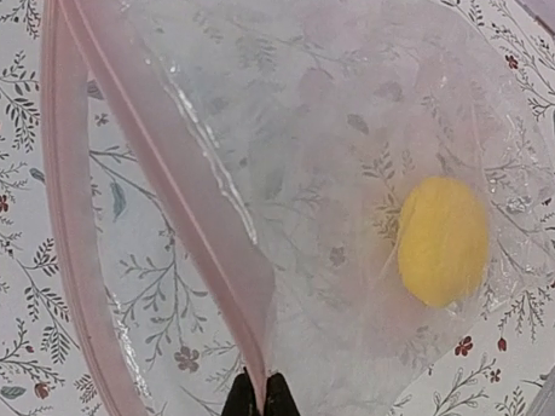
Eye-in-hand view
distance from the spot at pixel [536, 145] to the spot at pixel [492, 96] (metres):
0.061
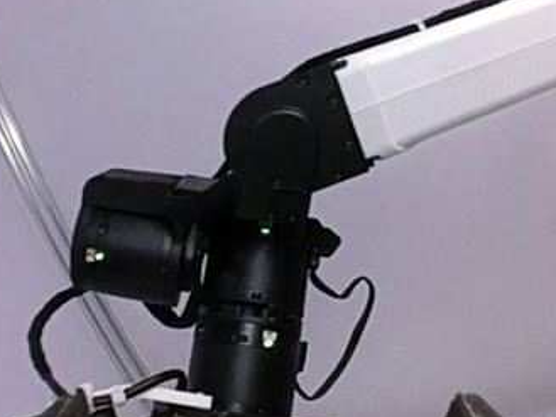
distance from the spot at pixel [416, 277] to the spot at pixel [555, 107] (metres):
0.253
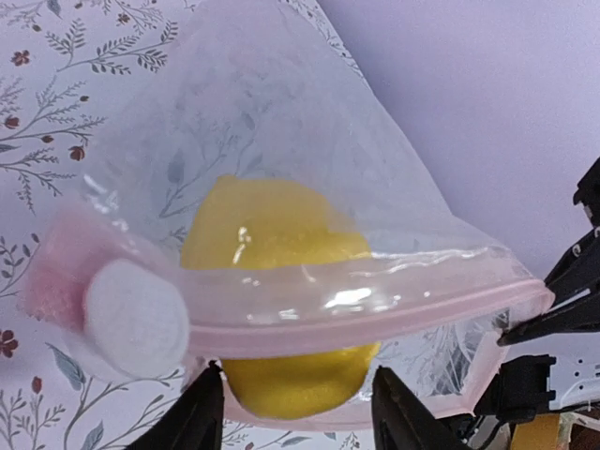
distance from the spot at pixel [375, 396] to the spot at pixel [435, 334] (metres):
0.365
